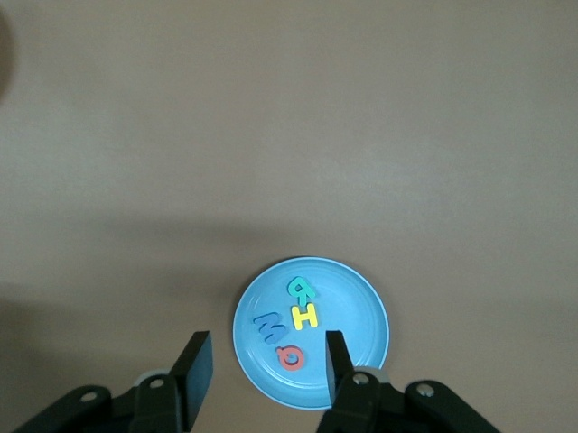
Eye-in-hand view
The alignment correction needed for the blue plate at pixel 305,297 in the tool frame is 3.3 cm to the right and 7.7 cm down.
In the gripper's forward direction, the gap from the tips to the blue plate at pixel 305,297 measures 28.5 cm.
